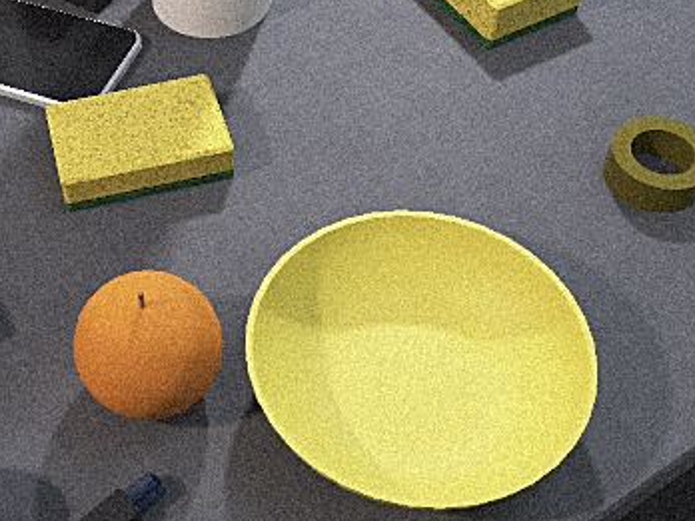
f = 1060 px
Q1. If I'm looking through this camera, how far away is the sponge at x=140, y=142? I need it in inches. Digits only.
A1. 21.7

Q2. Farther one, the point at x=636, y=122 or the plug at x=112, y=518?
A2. point at x=636, y=122

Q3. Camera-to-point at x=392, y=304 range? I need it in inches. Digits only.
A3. 20.7

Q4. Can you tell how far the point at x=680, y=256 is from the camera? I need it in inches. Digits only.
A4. 22.1

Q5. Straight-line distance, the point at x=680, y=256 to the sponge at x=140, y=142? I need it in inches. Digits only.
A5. 11.1

